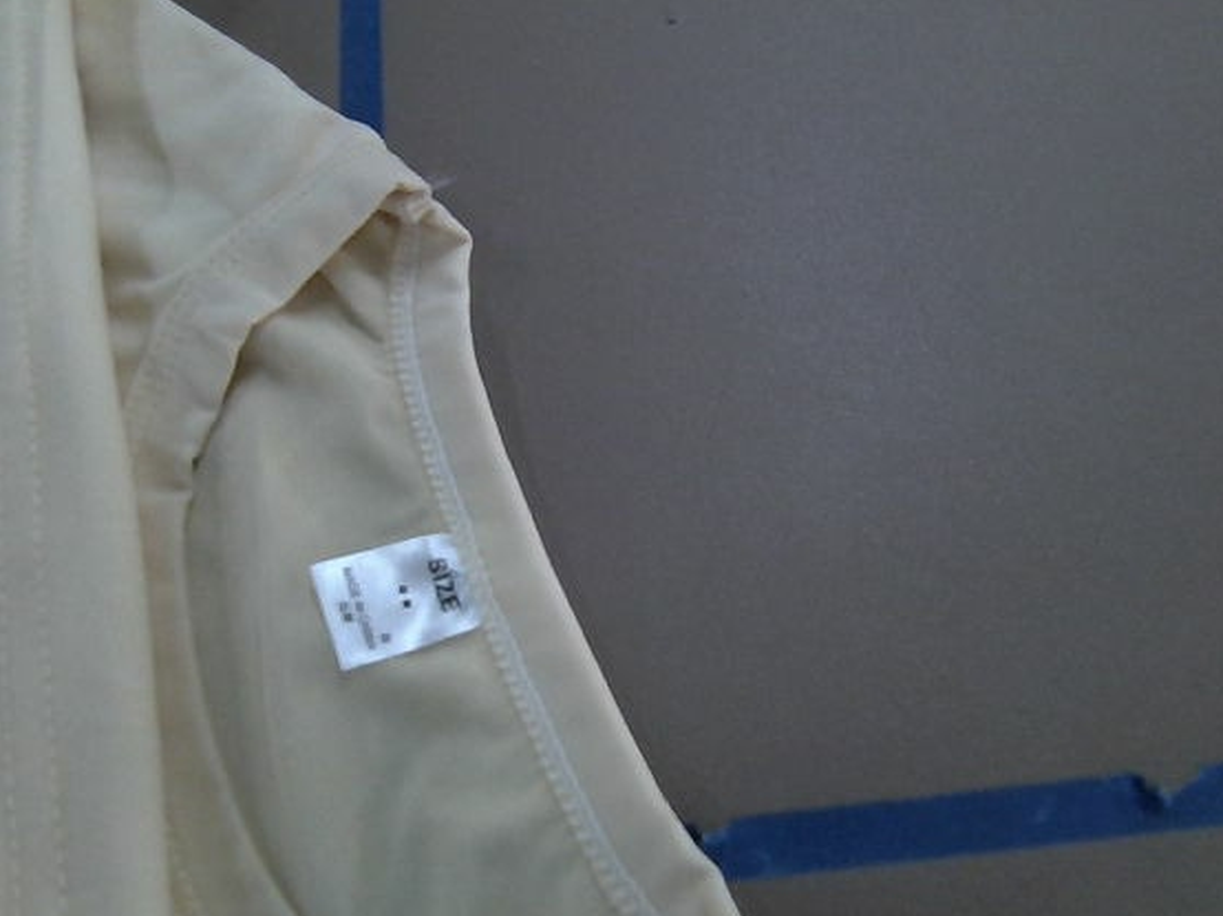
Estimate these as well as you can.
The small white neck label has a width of 2.6 cm.
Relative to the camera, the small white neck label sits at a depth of 18.4 cm.
